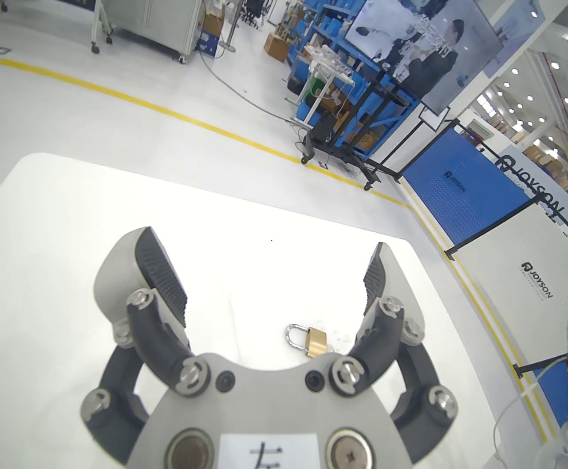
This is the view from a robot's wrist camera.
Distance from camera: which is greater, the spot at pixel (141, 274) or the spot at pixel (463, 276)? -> spot at pixel (463, 276)
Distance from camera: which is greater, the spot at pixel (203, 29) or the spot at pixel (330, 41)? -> spot at pixel (330, 41)
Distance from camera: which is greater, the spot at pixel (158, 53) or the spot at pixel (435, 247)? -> spot at pixel (435, 247)
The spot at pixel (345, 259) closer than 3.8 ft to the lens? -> yes
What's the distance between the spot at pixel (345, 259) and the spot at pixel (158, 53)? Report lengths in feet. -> 10
